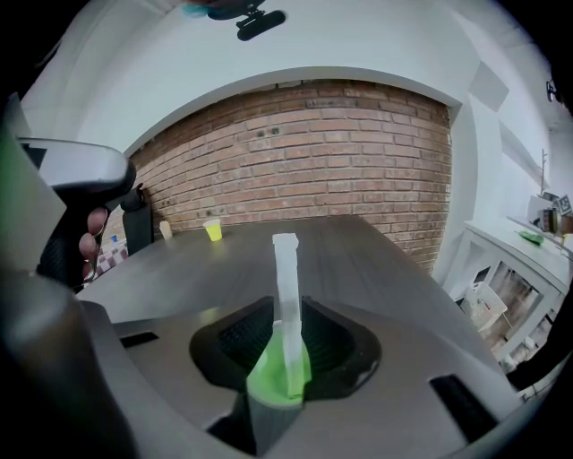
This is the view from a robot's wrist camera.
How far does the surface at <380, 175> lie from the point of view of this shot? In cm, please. 55.8 cm
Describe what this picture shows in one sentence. A wide-angle view from a gripper shows it holding a pale strip with a green part at its base over a dark table, with a yellow cup further back and a brick wall behind.
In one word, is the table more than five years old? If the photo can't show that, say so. Unknown
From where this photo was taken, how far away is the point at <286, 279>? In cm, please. 10.0 cm
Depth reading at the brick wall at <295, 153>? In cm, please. 57.8 cm
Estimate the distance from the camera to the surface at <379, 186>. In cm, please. 57.7 cm
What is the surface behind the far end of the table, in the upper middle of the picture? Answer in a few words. A brick wall
